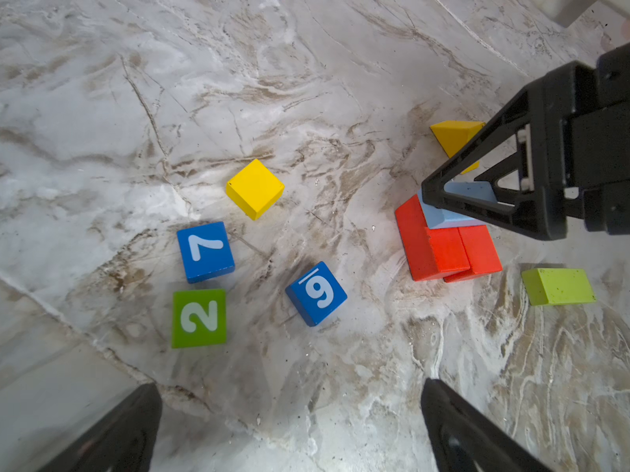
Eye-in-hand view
(1) When the yellow cube at (x=254, y=187) is pulled away from the yellow block at (x=453, y=133), which side of the yellow cube at (x=254, y=187) goes last, left or right?
Solution: Right
(2) To slide the yellow cube at (x=254, y=187) away from the yellow block at (x=453, y=133), which way should I push it, left or right, from the camera's view?
Solution: Left
(3) Which side, left or right, should the arm veer to avoid clipping the green cube at (x=199, y=318)?
Solution: Right
